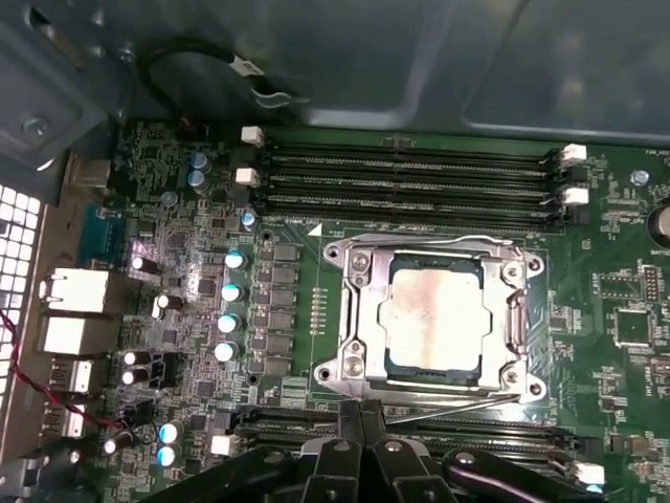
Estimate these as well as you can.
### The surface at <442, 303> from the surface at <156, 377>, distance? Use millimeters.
130

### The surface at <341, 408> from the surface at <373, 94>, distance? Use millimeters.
133

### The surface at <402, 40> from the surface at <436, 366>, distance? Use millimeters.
131

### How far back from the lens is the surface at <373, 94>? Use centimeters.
18.5

